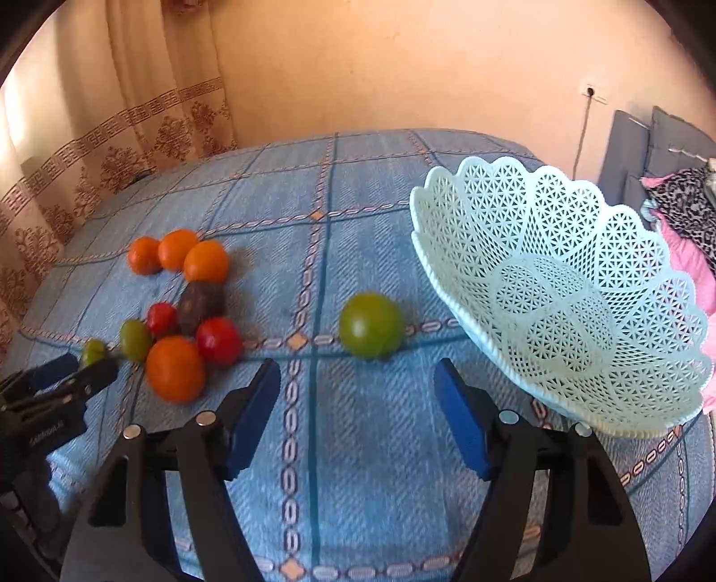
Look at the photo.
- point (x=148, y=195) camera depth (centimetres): 33
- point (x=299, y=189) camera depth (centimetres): 27
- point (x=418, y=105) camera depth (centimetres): 82
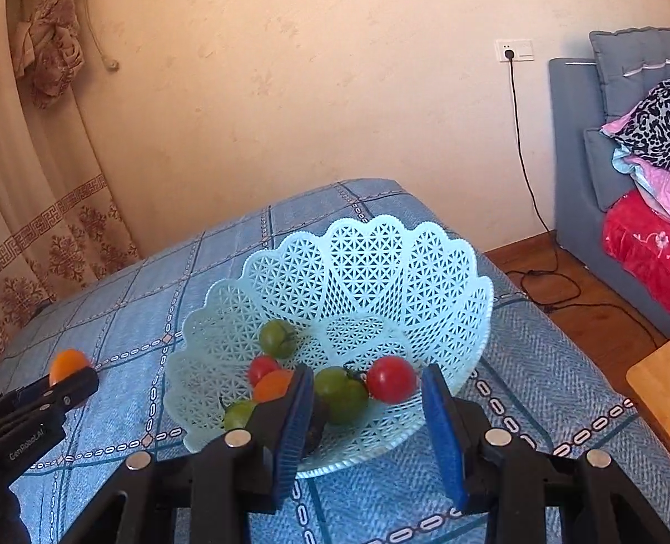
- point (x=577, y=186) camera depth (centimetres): 110
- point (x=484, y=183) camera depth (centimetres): 122
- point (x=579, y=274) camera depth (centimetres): 119
